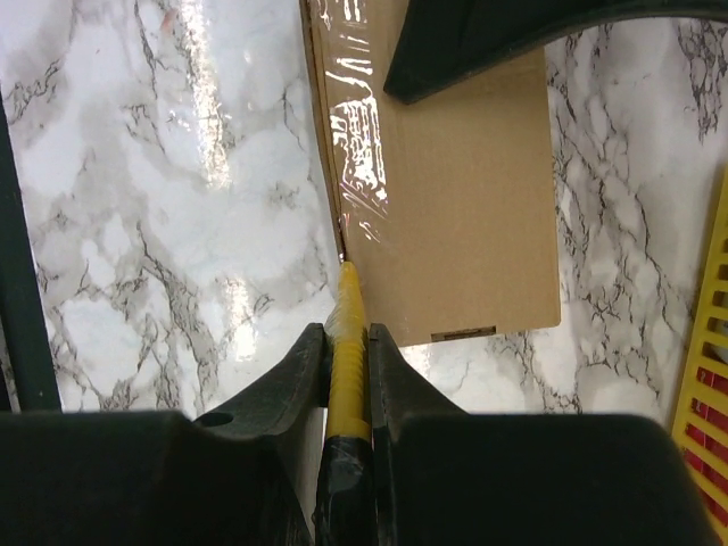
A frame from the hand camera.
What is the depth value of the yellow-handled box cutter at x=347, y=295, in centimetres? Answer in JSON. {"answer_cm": 16.3}
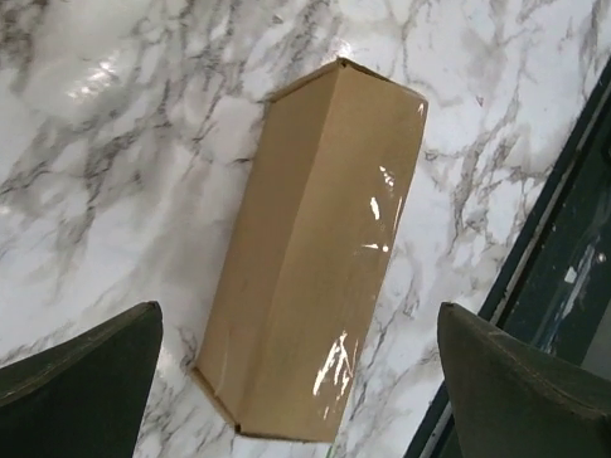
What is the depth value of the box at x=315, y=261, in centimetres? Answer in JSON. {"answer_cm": 23.0}
